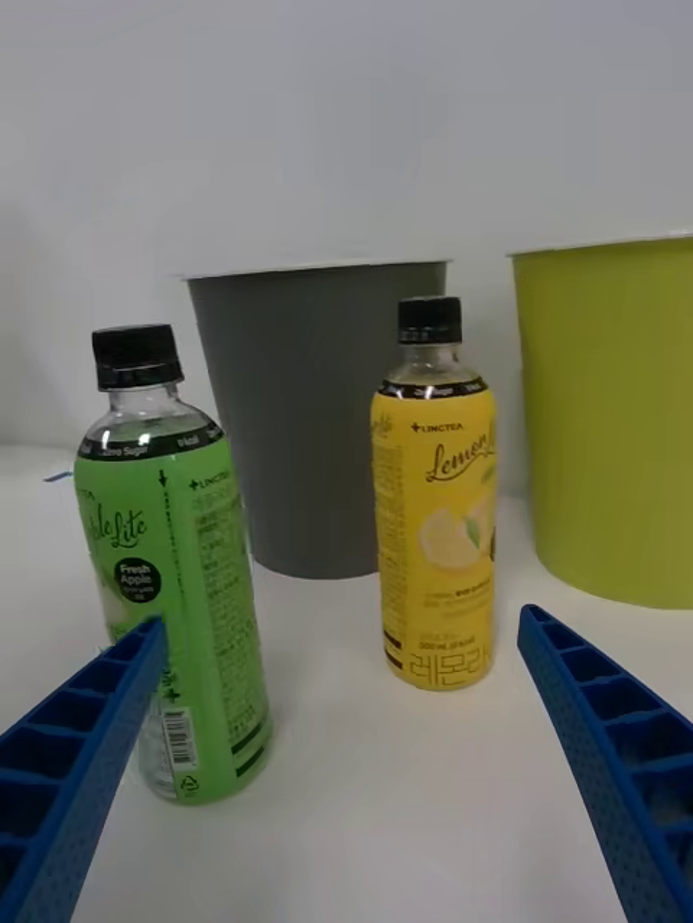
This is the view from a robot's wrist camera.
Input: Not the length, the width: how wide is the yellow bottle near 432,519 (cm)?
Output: 6.1
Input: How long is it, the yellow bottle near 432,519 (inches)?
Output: 8.0
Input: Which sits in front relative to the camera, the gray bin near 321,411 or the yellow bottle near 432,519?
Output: yellow bottle
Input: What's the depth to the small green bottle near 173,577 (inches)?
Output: 8.4
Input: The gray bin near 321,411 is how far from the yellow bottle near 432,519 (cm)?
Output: 13.7
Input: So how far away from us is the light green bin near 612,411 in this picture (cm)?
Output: 33.5
